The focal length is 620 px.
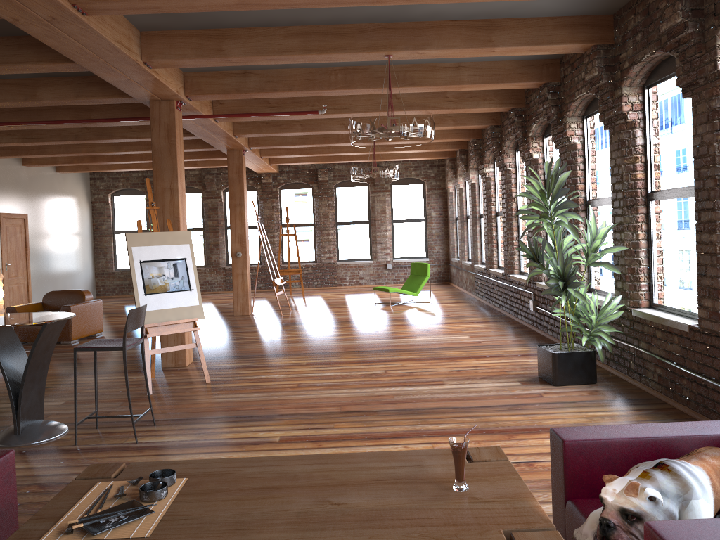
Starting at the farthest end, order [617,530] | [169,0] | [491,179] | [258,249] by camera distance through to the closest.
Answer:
[258,249] > [491,179] > [169,0] > [617,530]

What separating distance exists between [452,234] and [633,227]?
10324mm

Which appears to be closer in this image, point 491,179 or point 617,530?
point 617,530

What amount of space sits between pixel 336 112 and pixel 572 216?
4075 millimetres

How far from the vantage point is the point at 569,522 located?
2.52 m

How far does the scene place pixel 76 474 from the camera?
4.01 meters

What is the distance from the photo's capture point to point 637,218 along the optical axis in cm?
565

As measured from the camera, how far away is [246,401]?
5595 millimetres

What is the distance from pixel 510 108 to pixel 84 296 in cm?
706

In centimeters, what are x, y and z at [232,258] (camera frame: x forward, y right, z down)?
(1158, -237, 32)

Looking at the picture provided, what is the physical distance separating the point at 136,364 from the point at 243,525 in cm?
592

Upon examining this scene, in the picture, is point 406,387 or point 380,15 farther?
point 406,387

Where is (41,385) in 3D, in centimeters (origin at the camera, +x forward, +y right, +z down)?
(496, -254, 115)

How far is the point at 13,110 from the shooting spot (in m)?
8.58

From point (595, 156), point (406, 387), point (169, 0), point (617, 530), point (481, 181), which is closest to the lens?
point (617, 530)

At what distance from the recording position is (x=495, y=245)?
37.8ft

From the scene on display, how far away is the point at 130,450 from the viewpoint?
4.43 metres

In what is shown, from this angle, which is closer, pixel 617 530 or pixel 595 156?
pixel 617 530

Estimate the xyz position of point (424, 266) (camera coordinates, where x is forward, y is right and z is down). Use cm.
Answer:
(1247, 129, 51)

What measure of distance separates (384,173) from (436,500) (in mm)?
7927

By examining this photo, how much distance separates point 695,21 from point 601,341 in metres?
2.83

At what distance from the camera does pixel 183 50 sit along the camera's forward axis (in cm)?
569

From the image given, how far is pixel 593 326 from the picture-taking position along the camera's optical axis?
18.9 ft
